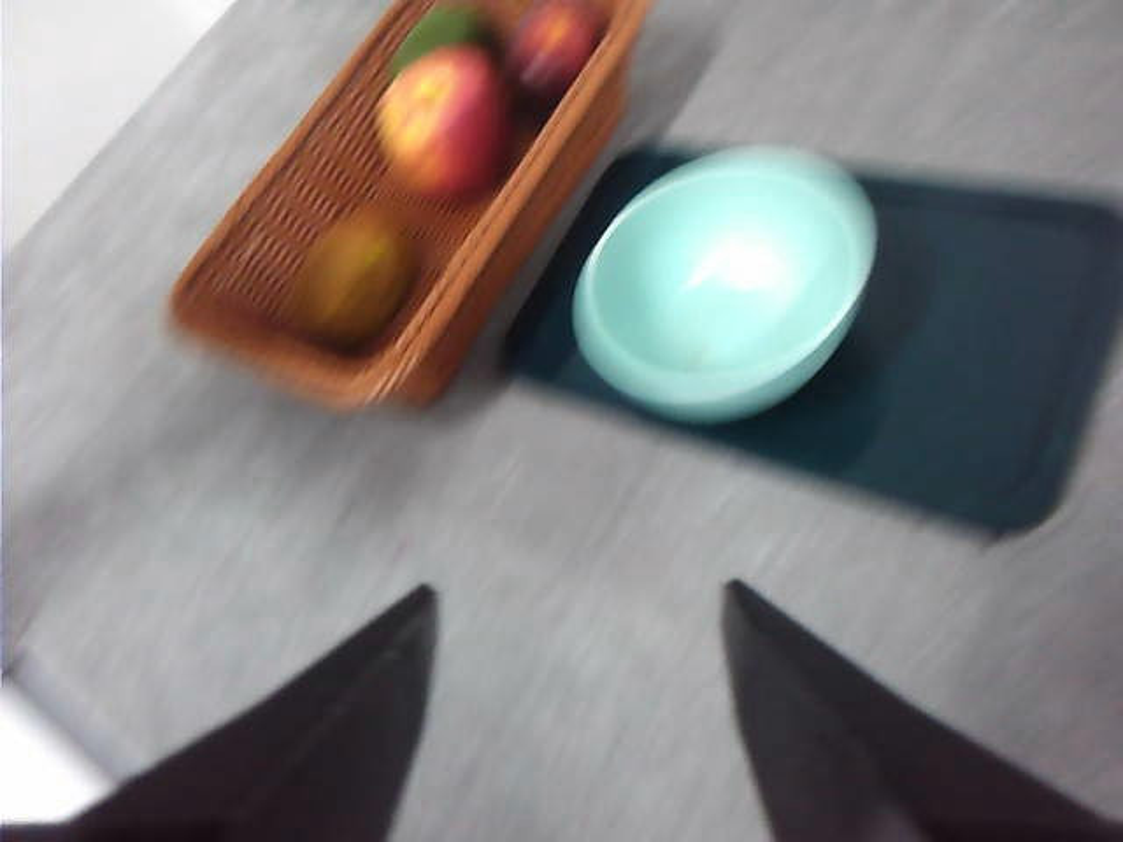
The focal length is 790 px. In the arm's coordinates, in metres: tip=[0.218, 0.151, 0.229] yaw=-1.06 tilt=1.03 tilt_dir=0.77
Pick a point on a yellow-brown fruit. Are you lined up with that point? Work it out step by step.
Yellow-brown fruit: at (357, 276)
Where the gripper would land if lowered vertically: (802, 811)
Gap right in the picture: about -0.185 m
Gap up in the picture: about 0.263 m
Picture right, in the arm's axes = (cos(yaw), sin(yaw)) = (cos(-1.06), sin(-1.06)) = (0.489, -0.872)
Picture up, in the arm's axes = (-sin(yaw), cos(yaw)) = (0.872, 0.489)
Move = gap right * picture right + gap up * picture up = -0.185 * (0.489, -0.872) + 0.263 * (0.872, 0.489) = (0.139, 0.290) m
Goal = tip + move = (0.218, 0.151) + (0.139, 0.290) = (0.357, 0.441) m
Length of the move = sqrt(0.139^2 + 0.290^2) = 0.322 m
Lined up (within 0.02 m)? 0.322 >= 0.02, so no
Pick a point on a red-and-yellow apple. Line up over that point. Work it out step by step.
Red-and-yellow apple: at (444, 118)
Where the gripper would land if lowered vertically: (802, 811)
Gap right in the picture: about -0.125 m
Gap up in the picture: about 0.339 m
Picture right, in the arm's axes = (cos(yaw), sin(yaw)) = (cos(-1.06), sin(-1.06)) = (0.489, -0.872)
Picture up, in the arm's axes = (-sin(yaw), cos(yaw)) = (0.872, 0.489)
Move = gap right * picture right + gap up * picture up = -0.125 * (0.489, -0.872) + 0.339 * (0.872, 0.489) = (0.234, 0.275) m
Goal = tip + move = (0.218, 0.151) + (0.234, 0.275) = (0.452, 0.426) m
Length of the move = sqrt(0.234^2 + 0.275^2) = 0.361 m
Lined up to begin with (within 0.02 m)? 0.361 >= 0.02, so no
